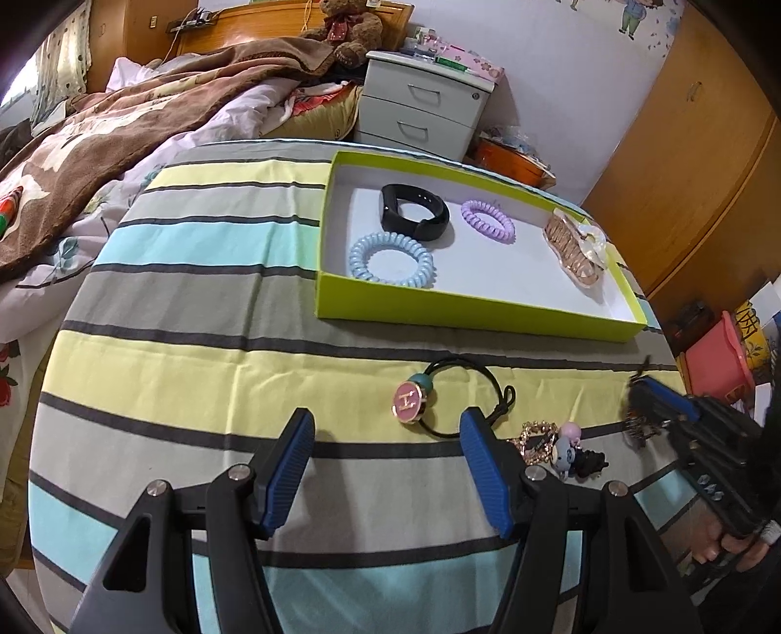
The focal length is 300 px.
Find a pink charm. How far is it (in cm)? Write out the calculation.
Pixel: (408, 399)
Edge pixels: (405, 423), (412, 382)
Size in pixels = √((412 - 405)² + (423 - 382)²) = 42 px
Physical size ≈ 2.0 cm
Distance = focal length · physical size / size in pixels = 300 · 2.0 / 42 = 14.3 cm
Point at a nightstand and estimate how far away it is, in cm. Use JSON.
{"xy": [416, 104], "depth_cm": 72.6}
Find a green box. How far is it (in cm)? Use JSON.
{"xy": [342, 296], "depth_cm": 14.4}
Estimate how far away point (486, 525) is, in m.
0.12
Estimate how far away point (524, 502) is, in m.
0.07
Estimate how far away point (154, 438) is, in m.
0.10
